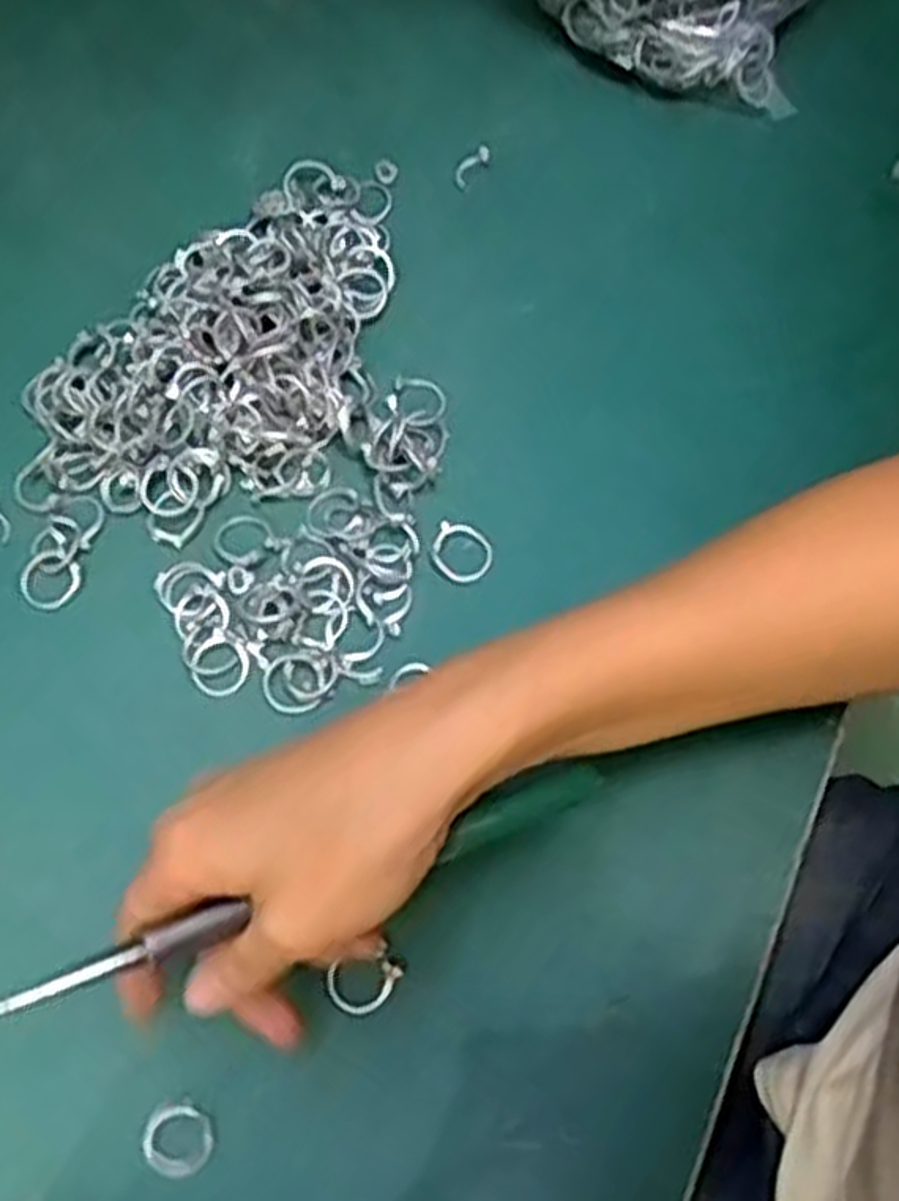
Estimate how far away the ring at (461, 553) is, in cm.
44.2
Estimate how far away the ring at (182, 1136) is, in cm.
36.2
